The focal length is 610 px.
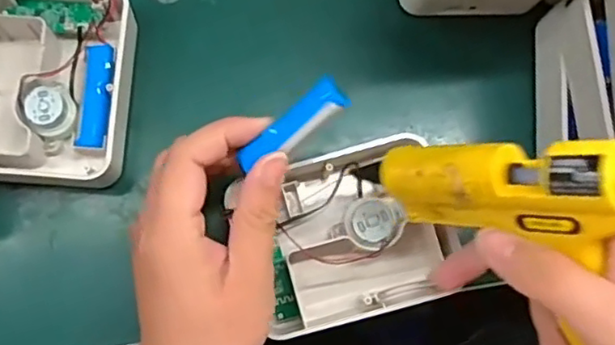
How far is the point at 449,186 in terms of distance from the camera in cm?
29.6

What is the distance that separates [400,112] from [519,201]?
6.35 inches

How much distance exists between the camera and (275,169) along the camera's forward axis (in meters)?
0.313

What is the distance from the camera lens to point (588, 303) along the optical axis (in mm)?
261

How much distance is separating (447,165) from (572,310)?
3.25 inches

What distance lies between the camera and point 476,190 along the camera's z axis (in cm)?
28.8

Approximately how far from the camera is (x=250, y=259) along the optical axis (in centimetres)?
30.9

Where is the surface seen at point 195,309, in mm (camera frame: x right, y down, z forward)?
(-55, 67, 296)

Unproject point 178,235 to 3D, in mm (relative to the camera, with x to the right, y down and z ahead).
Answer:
(-63, 31, 295)

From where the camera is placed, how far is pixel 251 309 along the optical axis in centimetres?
31.6

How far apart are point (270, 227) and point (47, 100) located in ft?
0.550

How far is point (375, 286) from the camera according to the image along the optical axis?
15.65 inches

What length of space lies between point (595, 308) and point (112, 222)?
0.926ft

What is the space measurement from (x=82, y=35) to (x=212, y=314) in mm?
206

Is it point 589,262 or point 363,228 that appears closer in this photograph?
point 589,262

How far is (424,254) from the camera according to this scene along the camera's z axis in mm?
395

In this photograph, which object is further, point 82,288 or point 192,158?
point 82,288

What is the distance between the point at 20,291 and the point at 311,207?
19.8 centimetres

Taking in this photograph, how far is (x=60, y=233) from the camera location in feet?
1.287

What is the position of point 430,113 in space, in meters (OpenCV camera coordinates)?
(0.083, -0.040, 0.424)

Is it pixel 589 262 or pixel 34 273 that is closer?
pixel 589 262
